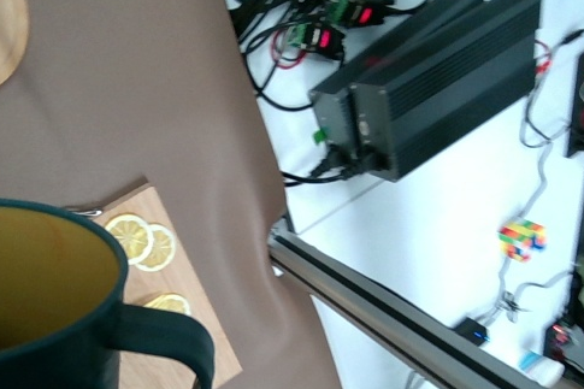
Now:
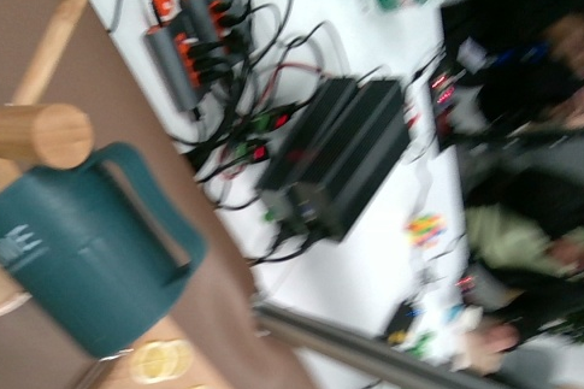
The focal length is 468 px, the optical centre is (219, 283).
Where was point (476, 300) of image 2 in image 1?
[560, 356]
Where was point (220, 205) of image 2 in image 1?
[264, 94]
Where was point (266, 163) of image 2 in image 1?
[333, 67]
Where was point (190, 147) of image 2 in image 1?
[238, 3]
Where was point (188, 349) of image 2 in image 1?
[169, 243]
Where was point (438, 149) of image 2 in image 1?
[570, 149]
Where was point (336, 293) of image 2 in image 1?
[385, 269]
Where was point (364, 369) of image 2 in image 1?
[370, 326]
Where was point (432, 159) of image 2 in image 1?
[558, 159]
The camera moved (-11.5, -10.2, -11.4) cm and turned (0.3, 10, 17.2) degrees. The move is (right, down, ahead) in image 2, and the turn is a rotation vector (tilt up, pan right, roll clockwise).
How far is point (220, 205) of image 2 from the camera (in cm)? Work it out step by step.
Match in image 1: (264, 94)
Lens distortion: small
With the camera's turn undone = (264, 94) rotated by (-0.3, -10, -17.2) degrees = (125, 102)
Parallax in y = 102 - 205 = -103 px
Pixels from centre = 102 - 283 = -181 px
Depth = (focal length * move down - pixels from centre * move ahead) / parallax = (468 * (-10.2) - (-181) * (-11.4)) / (-103) = (-4773.6 - 2063.4) / (-103) = -6837 / (-103) = 66.4 cm
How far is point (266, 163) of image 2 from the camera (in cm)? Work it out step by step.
Match in image 1: (333, 67)
Lens distortion: small
With the camera's turn undone = (333, 67) rotated by (-0.3, -10, -17.2) degrees = (183, 61)
Parallax in y = 61 - 163 = -102 px
Pixels from centre = 61 - 283 = -222 px
Depth = (focal length * move down - pixels from centre * move ahead) / parallax = (468 * (-10.2) - (-222) * (-11.4)) / (-102) = (-4773.6 - 2530.8) / (-102) = -7304.4 / (-102) = 71.6 cm
